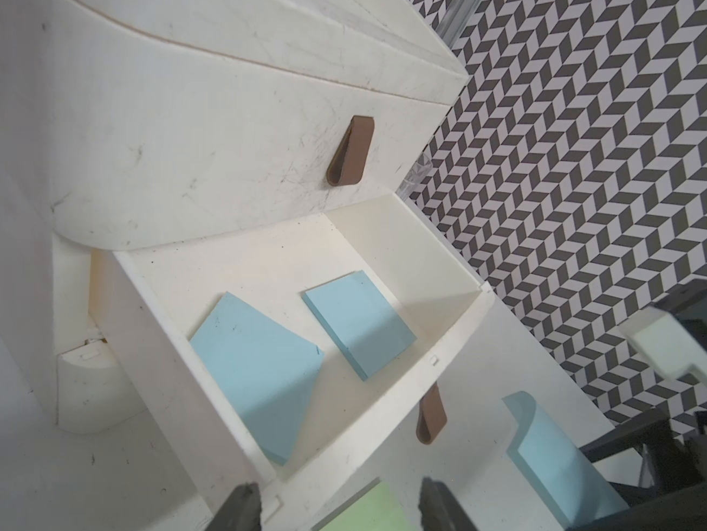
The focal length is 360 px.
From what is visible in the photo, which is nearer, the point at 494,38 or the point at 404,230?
the point at 404,230

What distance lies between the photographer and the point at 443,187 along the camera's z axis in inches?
32.41

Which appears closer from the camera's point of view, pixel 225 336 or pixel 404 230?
pixel 225 336

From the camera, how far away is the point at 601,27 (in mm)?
635

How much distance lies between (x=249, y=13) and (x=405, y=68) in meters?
0.111

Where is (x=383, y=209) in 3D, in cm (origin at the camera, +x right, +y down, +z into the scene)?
(2.5, -4.5, 32.6)

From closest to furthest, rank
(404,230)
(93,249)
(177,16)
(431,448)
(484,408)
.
(177,16) → (93,249) → (404,230) → (431,448) → (484,408)

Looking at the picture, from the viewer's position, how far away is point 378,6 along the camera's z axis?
1.030 feet

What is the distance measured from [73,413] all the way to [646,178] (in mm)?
784

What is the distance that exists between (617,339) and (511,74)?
48.5cm

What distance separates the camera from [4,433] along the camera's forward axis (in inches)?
7.57

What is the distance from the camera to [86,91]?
97mm

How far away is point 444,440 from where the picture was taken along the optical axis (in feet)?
1.259

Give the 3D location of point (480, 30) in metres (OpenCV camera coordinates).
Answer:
(0.240, -0.423, 0.742)

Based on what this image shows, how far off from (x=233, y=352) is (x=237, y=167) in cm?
10.6

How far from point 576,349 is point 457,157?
0.414m

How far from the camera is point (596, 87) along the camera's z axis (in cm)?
64.9

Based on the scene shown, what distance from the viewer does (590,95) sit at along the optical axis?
0.656 m

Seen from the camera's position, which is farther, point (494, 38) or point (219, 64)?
point (494, 38)

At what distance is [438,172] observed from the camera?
0.824 m

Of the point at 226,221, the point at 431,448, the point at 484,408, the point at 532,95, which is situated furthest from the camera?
the point at 532,95

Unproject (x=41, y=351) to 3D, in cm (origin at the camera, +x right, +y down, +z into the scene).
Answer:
(-16.2, 4.2, 17.2)

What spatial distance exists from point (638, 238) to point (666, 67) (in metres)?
0.239
